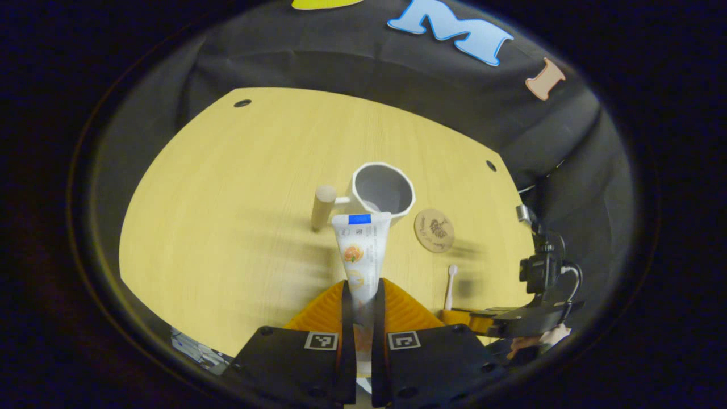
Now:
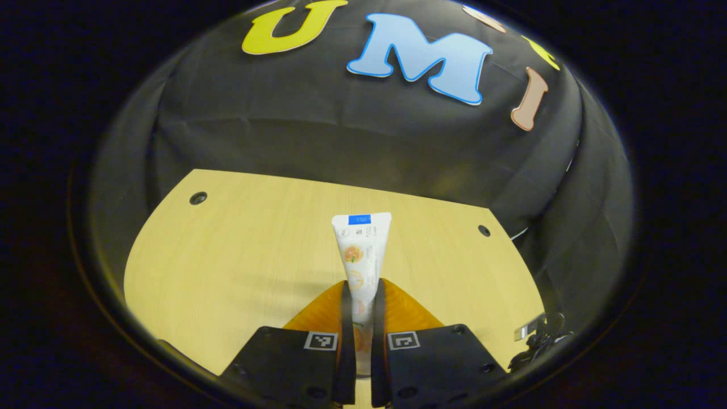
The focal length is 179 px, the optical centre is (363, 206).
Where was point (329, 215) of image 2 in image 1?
[362, 119]
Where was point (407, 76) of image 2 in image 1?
[437, 36]
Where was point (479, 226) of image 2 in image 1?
[488, 162]
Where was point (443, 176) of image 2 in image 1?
[460, 112]
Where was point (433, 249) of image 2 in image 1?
[445, 158]
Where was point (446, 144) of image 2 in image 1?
[466, 87]
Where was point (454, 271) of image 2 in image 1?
[461, 179]
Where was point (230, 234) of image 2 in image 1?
[277, 124]
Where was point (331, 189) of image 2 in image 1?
[364, 105]
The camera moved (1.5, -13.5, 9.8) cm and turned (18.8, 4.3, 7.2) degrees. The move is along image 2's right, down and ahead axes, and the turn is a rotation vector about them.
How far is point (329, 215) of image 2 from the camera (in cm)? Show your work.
In image 1: (362, 119)
Lens distortion: too large to triangulate
Depth ≈ 40.8 cm
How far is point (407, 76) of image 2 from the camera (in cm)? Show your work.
In image 1: (437, 36)
Lens distortion: too large to triangulate
Depth ≈ 35.1 cm
